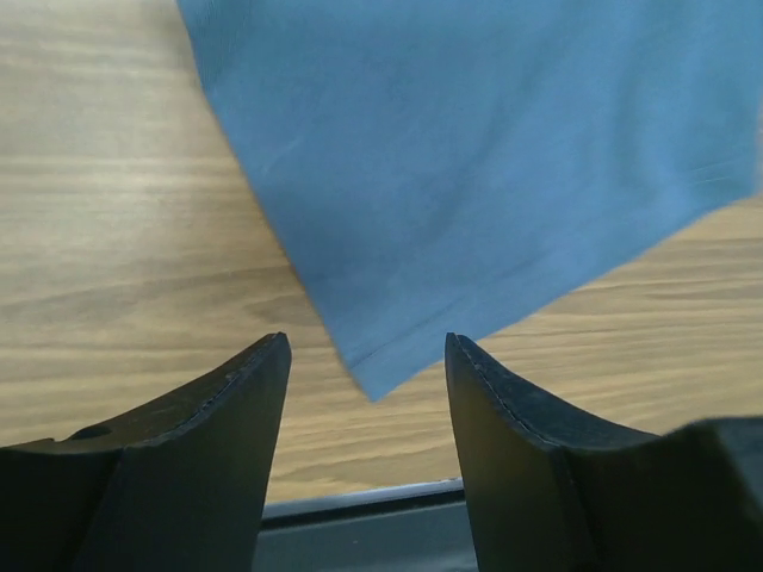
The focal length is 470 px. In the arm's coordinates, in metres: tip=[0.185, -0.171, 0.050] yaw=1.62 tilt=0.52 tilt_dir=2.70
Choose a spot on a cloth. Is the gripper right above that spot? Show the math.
Cloth: pixel (454, 160)
Where the gripper would land: (343, 294)
Error right in the picture ~ 0.043 m
Error up in the picture ~ 0.050 m
Picture right, in the arm's axes = (cos(yaw), sin(yaw)) = (cos(1.62), sin(1.62)) = (-0.049, 0.999)
Picture up, in the arm's axes = (-sin(yaw), cos(yaw)) = (-0.999, -0.049)
Move = error right * picture right + error up * picture up = 0.043 * (-0.049, 0.999) + 0.050 * (-0.999, -0.049) = (-0.052, 0.041) m
New position = tip + move = (0.185, -0.171) + (-0.052, 0.041) = (0.133, -0.130) m
Length of the move = sqrt((-0.052)**2 + 0.041**2) = 0.066 m
Lined up (within 0.02 m)? 0.066 >= 0.02, so no
